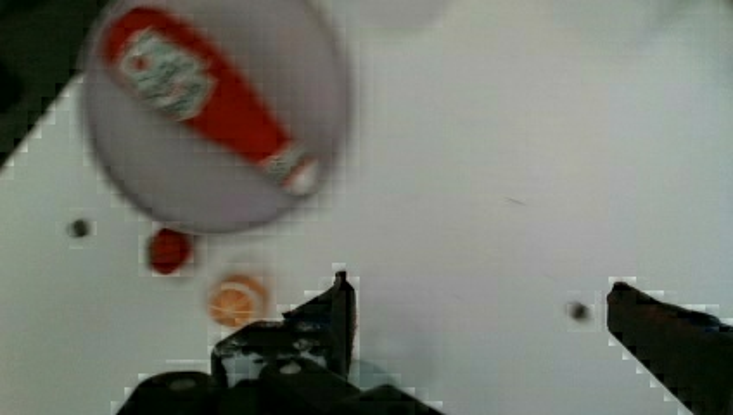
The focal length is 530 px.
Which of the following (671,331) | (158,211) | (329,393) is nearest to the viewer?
(329,393)

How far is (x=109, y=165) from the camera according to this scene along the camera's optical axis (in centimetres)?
48.5

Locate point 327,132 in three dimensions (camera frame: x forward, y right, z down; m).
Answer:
(0.503, -0.044, -0.066)

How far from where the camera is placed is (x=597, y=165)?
1.713 feet

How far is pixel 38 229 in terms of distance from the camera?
1.591ft

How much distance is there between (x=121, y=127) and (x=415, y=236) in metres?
0.286

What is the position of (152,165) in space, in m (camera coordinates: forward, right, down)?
(0.483, -0.200, -0.033)

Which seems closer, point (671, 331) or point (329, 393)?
point (329, 393)

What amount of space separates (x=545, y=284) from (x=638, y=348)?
1.226 feet

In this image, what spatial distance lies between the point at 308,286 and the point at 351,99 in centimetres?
18.1

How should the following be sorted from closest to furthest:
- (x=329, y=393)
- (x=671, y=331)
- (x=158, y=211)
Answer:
(x=329, y=393)
(x=671, y=331)
(x=158, y=211)

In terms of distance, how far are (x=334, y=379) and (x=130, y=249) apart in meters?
0.446

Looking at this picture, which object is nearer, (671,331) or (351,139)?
(671,331)

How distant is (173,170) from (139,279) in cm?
10.5

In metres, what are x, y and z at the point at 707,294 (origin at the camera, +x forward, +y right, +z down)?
(0.513, 0.320, 0.089)

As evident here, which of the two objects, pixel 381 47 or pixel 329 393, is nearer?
pixel 329 393

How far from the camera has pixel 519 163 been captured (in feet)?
1.698

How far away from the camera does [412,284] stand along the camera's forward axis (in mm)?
504

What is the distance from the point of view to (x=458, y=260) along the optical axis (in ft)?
1.668

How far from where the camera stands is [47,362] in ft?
1.580

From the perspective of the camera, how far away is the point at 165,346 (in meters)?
0.487

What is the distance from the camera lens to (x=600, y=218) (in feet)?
1.705

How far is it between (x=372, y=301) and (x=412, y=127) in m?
0.170
